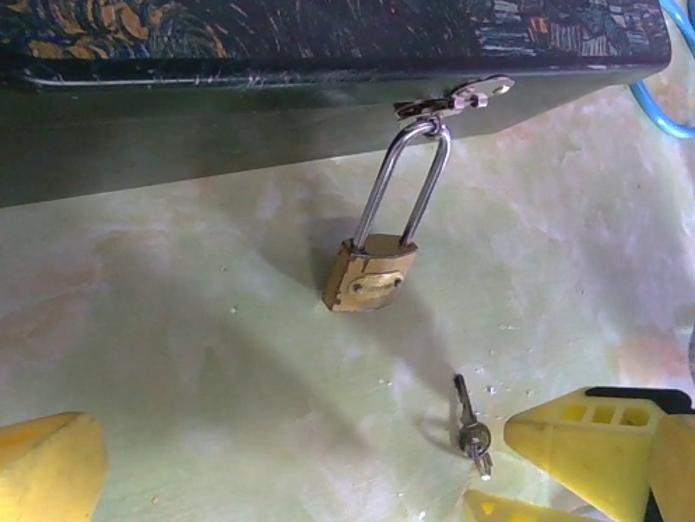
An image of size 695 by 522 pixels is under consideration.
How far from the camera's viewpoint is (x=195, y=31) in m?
0.092

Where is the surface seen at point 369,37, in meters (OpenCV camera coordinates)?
(0.005, -0.048, 0.116)

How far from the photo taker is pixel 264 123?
13.7cm

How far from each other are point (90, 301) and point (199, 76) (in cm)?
9.0

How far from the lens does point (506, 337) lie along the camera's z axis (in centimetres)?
25.7

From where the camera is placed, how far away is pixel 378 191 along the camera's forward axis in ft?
0.566

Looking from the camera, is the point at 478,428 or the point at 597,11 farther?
the point at 478,428

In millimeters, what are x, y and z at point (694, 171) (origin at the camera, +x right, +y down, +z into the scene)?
(276, -71, 421)

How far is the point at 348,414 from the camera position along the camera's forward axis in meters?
0.200

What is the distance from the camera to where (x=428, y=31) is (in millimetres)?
127

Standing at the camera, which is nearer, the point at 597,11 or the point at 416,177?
the point at 597,11

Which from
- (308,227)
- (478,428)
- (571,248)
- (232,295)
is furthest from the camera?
(571,248)

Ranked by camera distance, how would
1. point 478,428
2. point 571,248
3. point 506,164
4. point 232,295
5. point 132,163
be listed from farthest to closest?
point 571,248, point 506,164, point 478,428, point 232,295, point 132,163

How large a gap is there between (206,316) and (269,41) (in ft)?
0.325

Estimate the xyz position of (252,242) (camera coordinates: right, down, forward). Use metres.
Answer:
(-0.032, -0.006, 0.188)

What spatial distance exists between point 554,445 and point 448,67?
0.160 m

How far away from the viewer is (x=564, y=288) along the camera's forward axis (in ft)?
0.955

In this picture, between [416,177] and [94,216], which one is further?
[416,177]

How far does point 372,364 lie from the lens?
0.689ft

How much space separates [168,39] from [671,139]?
1.395ft

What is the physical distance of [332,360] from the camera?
200 mm

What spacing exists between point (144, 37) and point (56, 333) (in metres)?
0.096

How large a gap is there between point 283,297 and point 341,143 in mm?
57
